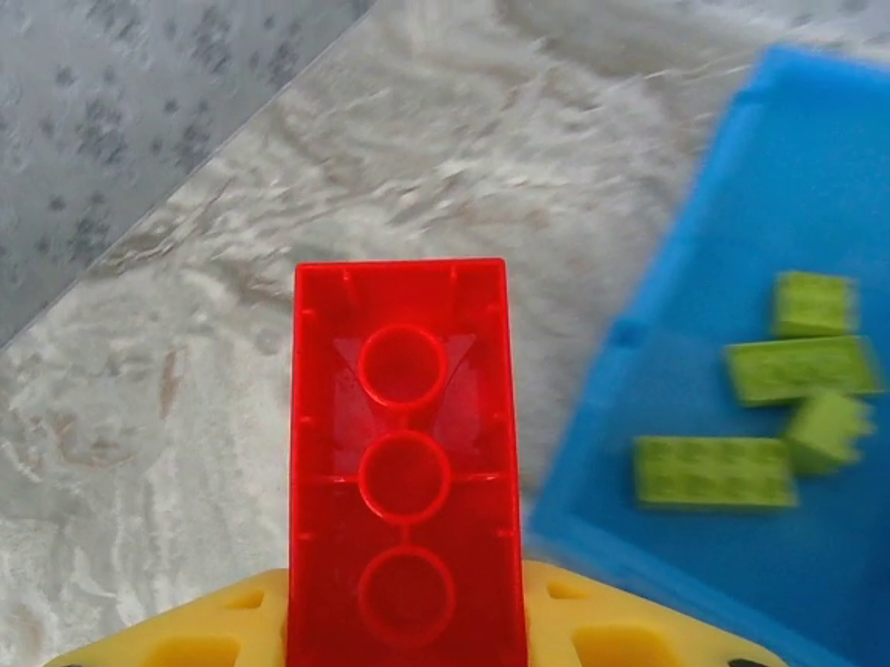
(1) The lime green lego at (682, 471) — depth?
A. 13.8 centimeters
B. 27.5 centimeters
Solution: B
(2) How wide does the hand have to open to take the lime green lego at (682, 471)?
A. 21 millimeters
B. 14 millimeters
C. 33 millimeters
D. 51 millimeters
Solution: C
